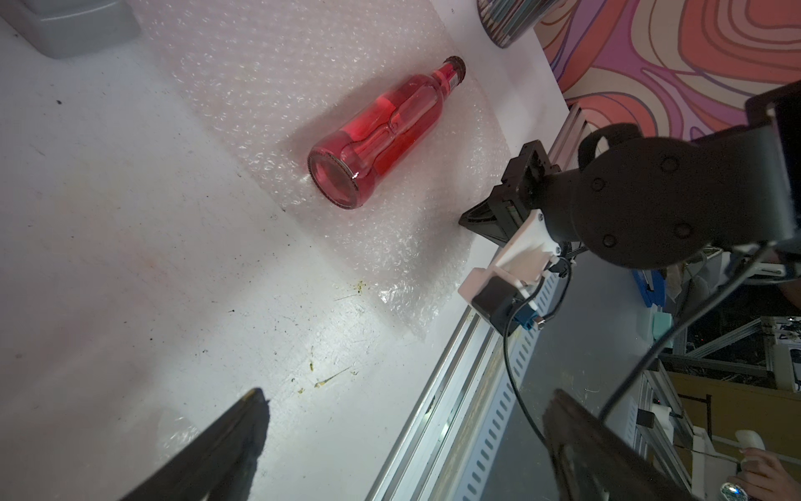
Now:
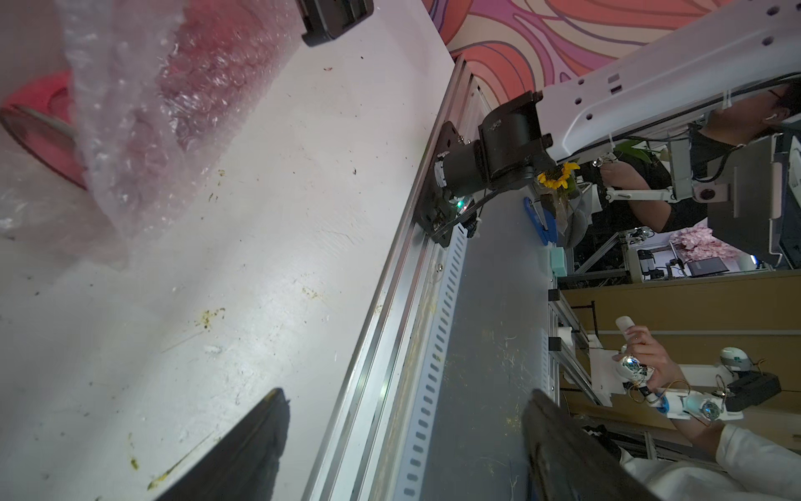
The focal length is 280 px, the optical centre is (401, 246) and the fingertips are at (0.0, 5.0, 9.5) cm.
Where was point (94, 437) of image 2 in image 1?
[297, 340]
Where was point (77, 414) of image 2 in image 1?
[292, 322]
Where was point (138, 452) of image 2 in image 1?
[314, 360]
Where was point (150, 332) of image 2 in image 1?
[331, 285]
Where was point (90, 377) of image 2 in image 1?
[301, 302]
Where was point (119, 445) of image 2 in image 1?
[306, 351]
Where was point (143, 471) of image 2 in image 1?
[314, 374]
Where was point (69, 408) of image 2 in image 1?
[290, 317]
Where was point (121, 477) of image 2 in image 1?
[304, 372]
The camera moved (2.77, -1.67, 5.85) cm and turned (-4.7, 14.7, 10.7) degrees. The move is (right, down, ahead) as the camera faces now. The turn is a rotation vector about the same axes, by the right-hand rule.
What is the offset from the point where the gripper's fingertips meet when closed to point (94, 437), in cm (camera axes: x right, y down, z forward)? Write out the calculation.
Same point in image 1: (297, 340)
Lens distortion: small
Without the rotation = (297, 340) rotated by (4.7, -14.7, -10.7) degrees = (230, 352)
Parallax in x = 230 - 94 = 136 px
Pixels from centre = 230 - 401 = -171 px
Depth = (focal length · move right - pixels from centre · move ahead) / parallax = (280 · 2.77 - (-171) · 5.85) / 136 = (775.6 - (-1000.35)) / 136 = 1775.95 / 136 = 13.1 cm
Right of the camera ≈ -14.4 cm
Down from the camera ≈ 8.4 cm
Offset = (right, down, depth) - fingertips = (-14.4, 8.4, 13.1) - (0.0, 5.0, 9.5) = (-14.4, 3.4, 3.6) cm
If I closed now, would that point be between the fingertips? no
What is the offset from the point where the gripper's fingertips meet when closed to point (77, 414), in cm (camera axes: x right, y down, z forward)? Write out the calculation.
Same point in image 1: (292, 322)
Lens distortion: small
Without the rotation = (292, 322) rotated by (4.7, -14.7, -10.7) degrees = (219, 335)
Parallax in x = 219 - 77 = 142 px
Pixels from centre = 219 - 401 = -182 px
Depth = (focal length · move right - pixels from centre · move ahead) / parallax = (280 · 2.77 - (-182) · 5.85) / 142 = (775.6 - (-1064.7)) / 142 = 1840.3 / 142 = 13.0 cm
Right of the camera ≈ -15.1 cm
Down from the camera ≈ 7.3 cm
Offset = (right, down, depth) - fingertips = (-15.1, 7.3, 13.0) - (0.0, 5.0, 9.5) = (-15.1, 2.3, 3.5) cm
If I closed now, would that point be between the fingertips? no
